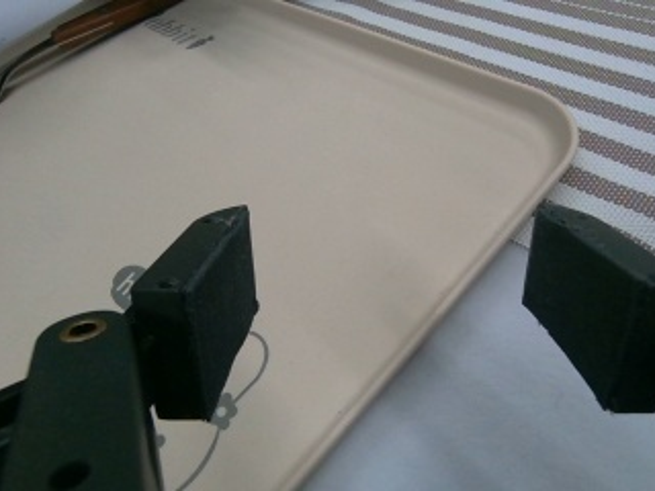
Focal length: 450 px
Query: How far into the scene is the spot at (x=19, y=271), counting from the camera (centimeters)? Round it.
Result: 22 centimetres from the camera.
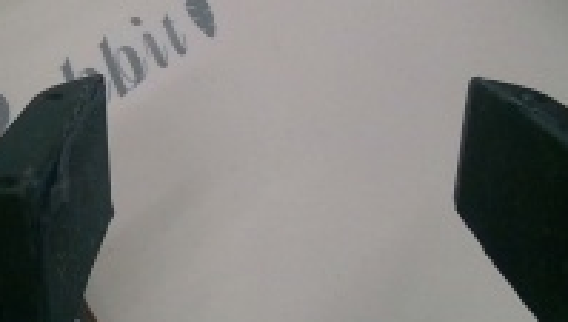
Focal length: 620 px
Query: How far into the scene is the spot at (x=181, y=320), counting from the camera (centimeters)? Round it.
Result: 14 centimetres from the camera.
